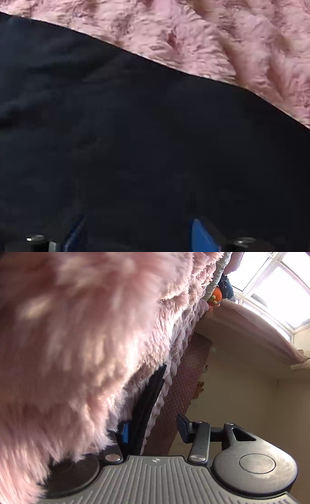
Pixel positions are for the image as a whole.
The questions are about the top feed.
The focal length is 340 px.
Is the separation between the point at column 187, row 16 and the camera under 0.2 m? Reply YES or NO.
NO.
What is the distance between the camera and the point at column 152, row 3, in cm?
~43.7 cm.
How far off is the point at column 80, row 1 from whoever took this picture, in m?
~0.424 m.
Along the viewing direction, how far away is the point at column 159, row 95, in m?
~0.289 m.
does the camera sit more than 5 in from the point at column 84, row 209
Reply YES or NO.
YES.
